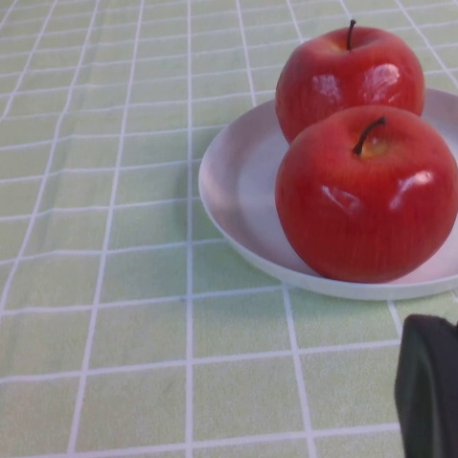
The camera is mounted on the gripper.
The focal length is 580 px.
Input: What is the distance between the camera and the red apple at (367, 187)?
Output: Its depth is about 23 cm.
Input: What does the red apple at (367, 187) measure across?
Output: My estimate is 8 cm.
